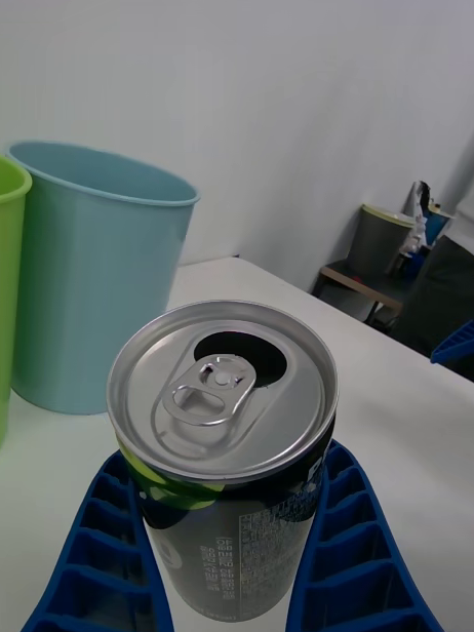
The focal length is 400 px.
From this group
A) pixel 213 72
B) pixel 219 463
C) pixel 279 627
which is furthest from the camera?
pixel 213 72

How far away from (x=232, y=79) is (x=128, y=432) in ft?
2.254

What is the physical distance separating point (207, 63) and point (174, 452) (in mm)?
643

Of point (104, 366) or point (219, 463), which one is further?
point (104, 366)

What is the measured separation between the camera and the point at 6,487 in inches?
12.11

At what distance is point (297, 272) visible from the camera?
4.272ft

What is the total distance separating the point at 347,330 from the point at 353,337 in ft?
0.065

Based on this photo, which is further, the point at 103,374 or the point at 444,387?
the point at 444,387

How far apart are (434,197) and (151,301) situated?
261.8cm

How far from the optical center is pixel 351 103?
1022 millimetres

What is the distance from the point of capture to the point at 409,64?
1.194 meters

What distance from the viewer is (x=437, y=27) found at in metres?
1.219

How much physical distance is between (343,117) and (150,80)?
2.143 ft

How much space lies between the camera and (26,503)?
11.89 inches

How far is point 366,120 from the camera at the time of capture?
1152mm

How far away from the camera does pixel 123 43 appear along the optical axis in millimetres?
478

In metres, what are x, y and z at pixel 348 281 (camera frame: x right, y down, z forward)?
(0.406, -0.125, 1.476)

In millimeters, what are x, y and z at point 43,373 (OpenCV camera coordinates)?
(-177, 53, 366)

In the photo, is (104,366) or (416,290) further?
(416,290)

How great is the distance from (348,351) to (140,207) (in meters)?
0.484

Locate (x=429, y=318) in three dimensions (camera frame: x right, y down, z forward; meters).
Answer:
(0.496, 0.007, 1.040)

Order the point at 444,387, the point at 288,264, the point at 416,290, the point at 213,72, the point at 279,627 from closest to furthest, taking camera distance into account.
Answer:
the point at 279,627, the point at 213,72, the point at 444,387, the point at 416,290, the point at 288,264

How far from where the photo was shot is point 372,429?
0.510m
